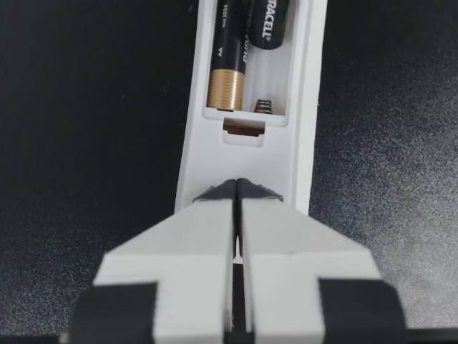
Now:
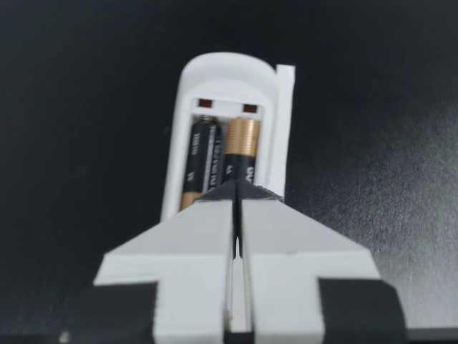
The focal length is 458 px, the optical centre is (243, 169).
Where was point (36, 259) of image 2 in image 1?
[52, 134]
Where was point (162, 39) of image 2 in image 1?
out of view
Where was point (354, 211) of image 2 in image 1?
[399, 86]
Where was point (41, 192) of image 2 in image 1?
[55, 62]
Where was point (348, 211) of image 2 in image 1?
[392, 86]
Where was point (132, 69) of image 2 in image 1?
out of view
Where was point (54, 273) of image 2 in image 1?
[73, 149]
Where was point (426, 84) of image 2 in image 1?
out of view
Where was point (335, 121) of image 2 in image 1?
out of view
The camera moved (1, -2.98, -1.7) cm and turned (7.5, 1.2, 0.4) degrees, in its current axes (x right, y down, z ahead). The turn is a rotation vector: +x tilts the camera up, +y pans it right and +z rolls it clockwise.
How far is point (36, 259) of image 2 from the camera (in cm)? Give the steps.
Match in image 1: (52, 134)
Lens distortion: small
Without the rotation = (52, 134) rotated by (-7.5, -1.2, -0.4) degrees = (41, 195)
Disparity in y = 195 - 259 = -64 px
Pixels from centre = 195 - 169 = 26 px
Depth = (focal length · move down - pixels from centre · move ahead) / disparity = (458 · (-2.98) - 26 · (-1.7)) / (-64) = (-1364.84 - (-44.2)) / (-64) = -1320.64 / (-64) = 20.6 cm
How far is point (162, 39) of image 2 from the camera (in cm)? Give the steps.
Match in image 1: out of view, so can't triangulate
Depth ≈ 23.1 cm
